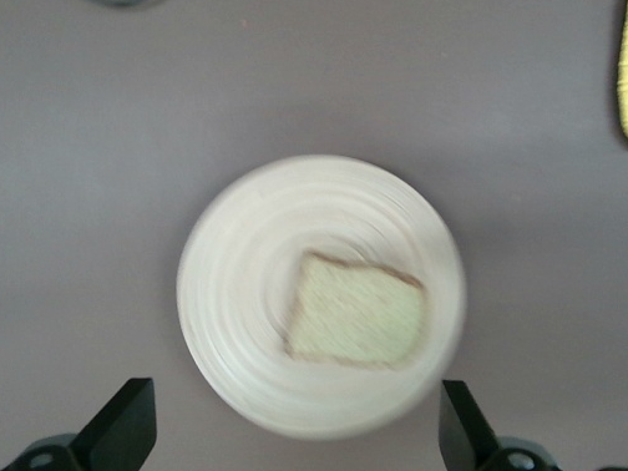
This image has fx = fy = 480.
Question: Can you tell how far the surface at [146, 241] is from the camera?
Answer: roughly 52.7 centimetres

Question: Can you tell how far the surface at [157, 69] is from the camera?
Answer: roughly 50.4 centimetres

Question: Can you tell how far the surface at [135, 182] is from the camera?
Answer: roughly 51.8 centimetres

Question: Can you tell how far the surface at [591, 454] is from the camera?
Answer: roughly 59.8 centimetres

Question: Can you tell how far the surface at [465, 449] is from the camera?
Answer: roughly 12.0 centimetres

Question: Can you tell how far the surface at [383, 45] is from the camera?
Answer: roughly 51.7 centimetres

